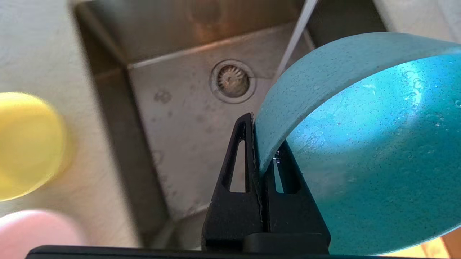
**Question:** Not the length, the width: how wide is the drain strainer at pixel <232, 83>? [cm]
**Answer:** 11.9

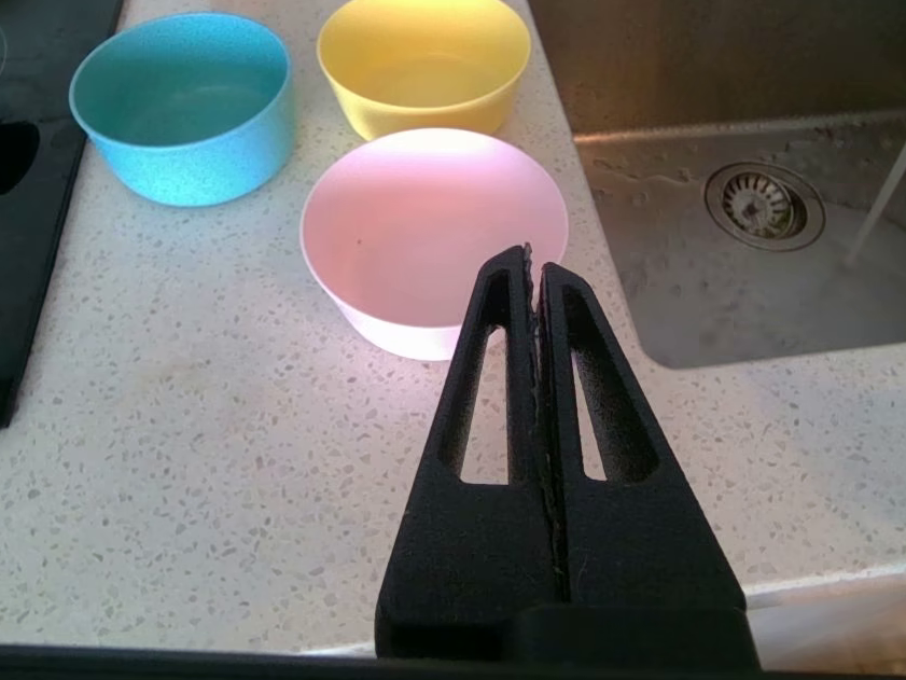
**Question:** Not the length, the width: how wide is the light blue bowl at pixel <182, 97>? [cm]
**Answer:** 11.2

